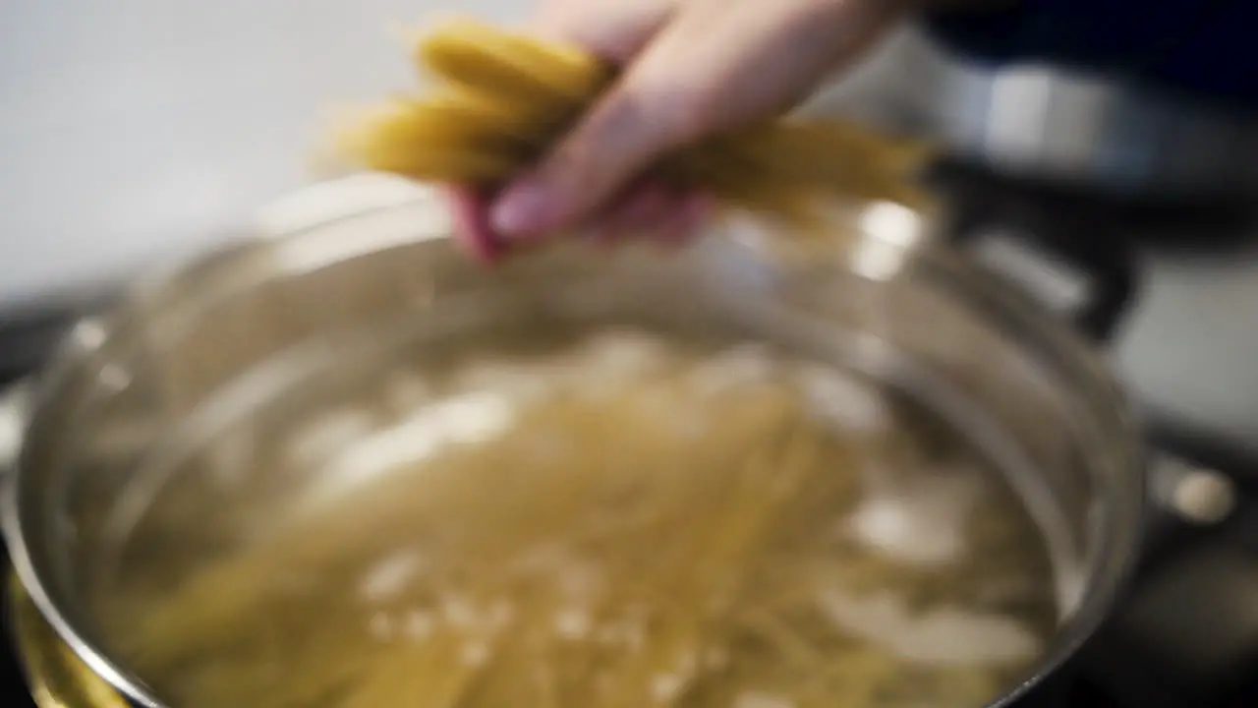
<question>The bundle of spaghetti at (561,86): how wide? Answer in millimetres. Return JSON.</question>
<answer>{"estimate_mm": 36}</answer>
